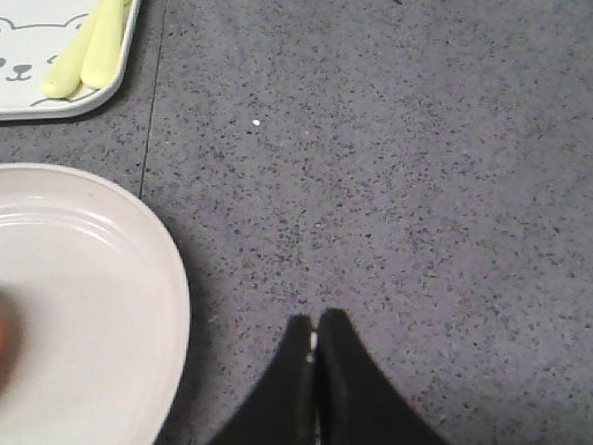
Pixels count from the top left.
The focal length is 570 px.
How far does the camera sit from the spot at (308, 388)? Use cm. 8.6 centimetres.
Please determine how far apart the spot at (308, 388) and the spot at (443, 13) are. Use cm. 37.5 centimetres.
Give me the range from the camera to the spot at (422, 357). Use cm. 25.4 centimetres.
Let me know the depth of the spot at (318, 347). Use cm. 9.8 centimetres.
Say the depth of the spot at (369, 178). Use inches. 12.4 inches.
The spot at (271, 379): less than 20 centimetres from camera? Yes.
